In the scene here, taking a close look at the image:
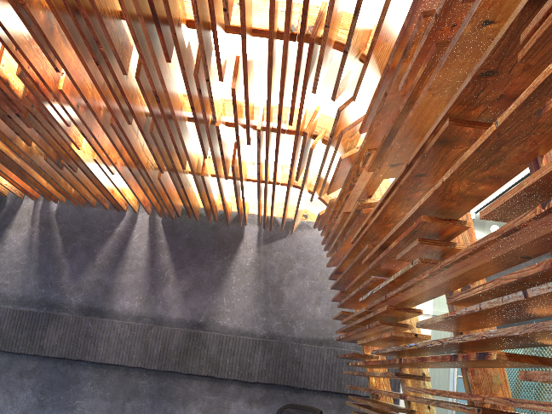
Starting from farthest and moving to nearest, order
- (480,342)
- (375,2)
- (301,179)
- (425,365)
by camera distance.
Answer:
1. (301,179)
2. (425,365)
3. (375,2)
4. (480,342)

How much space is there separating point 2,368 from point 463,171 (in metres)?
6.96

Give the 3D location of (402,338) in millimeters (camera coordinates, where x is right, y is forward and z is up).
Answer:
(720, 4352, -738)

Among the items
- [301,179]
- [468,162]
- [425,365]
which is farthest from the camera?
[301,179]

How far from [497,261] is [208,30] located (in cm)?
191

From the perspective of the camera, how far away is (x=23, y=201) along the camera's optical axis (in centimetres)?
863

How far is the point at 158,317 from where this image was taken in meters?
8.41

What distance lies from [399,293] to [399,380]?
469 centimetres

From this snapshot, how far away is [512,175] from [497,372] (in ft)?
4.29

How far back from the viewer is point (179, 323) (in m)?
8.40

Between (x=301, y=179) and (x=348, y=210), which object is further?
(x=301, y=179)

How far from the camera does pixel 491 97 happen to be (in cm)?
238

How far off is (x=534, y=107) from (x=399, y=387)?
268 inches

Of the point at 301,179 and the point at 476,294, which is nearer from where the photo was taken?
the point at 476,294

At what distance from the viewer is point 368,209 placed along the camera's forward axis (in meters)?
4.65

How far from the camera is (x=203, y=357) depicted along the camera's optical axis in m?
8.31

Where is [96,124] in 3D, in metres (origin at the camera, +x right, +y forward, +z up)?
(-1.34, 5.60, 0.62)

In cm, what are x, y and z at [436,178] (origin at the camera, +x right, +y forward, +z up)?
(70, 325, 12)

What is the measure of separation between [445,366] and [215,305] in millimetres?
5004

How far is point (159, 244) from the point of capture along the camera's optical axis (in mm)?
8564

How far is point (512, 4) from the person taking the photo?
2105 mm

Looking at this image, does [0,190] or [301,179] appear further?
[0,190]

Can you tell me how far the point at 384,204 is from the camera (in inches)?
154
